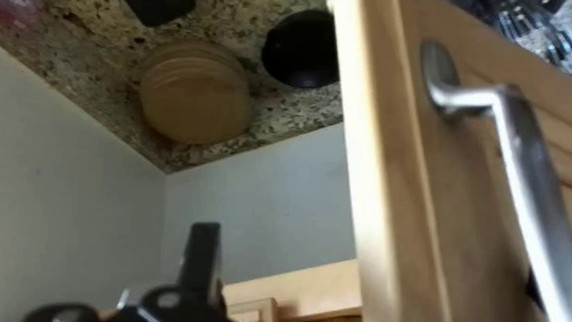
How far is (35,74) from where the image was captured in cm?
83.2

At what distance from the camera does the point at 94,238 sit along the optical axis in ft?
2.806

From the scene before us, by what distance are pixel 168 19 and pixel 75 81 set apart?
0.171m

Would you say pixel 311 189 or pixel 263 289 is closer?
pixel 263 289

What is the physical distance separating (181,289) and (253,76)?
891mm

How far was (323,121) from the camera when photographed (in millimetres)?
958

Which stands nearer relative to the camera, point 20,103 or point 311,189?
point 20,103

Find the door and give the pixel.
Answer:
(439,229)

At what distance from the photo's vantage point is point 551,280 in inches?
4.87

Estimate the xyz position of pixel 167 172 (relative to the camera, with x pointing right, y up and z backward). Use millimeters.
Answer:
(-220, -22, -1059)

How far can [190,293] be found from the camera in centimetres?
11.7

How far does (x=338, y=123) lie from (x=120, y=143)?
36.7 centimetres

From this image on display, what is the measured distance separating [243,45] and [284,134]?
0.162 meters

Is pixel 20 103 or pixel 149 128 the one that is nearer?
pixel 20 103

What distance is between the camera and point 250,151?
1001mm

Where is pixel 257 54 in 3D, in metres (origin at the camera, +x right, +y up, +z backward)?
(-0.048, 0.174, -0.959)

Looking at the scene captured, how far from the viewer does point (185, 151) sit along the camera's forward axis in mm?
1044

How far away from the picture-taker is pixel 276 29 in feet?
2.985
